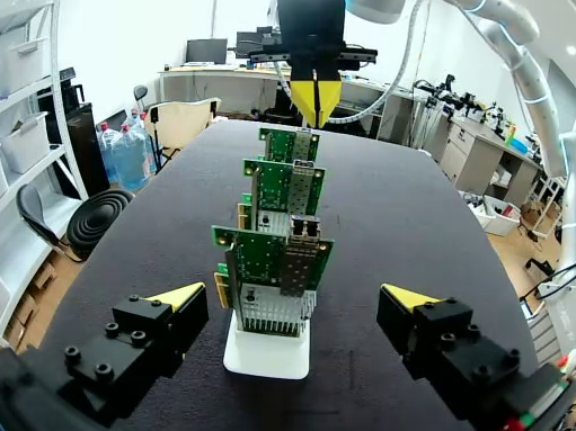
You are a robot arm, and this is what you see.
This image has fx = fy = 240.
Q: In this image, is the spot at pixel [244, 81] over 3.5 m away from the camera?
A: no
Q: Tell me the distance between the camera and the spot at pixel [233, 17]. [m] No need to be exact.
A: 2.2 m
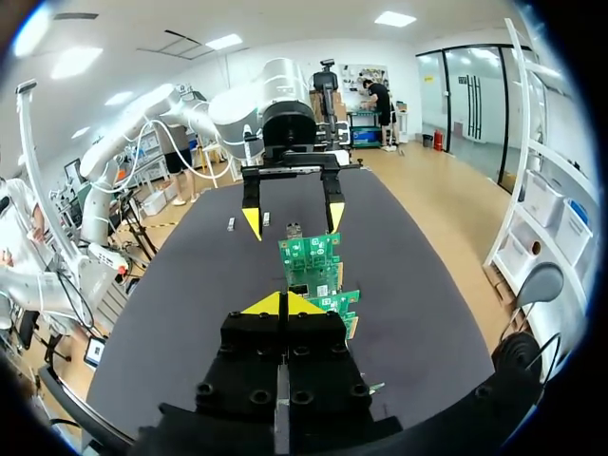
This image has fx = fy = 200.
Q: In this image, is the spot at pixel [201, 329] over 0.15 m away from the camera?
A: yes
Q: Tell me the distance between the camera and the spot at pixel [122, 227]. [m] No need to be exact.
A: 2.4 m
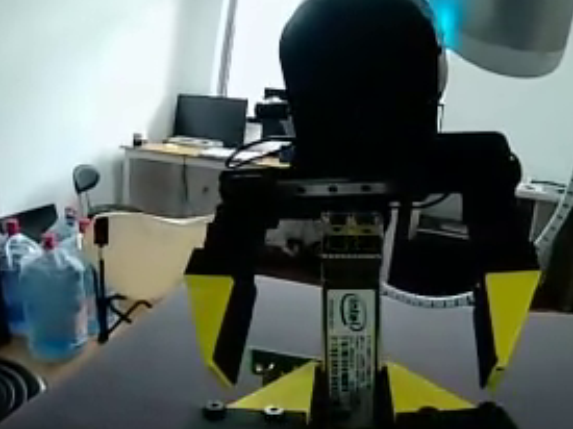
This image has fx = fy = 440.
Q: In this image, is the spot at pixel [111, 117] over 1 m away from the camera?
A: yes
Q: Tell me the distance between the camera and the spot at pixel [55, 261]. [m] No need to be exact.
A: 1.6 m
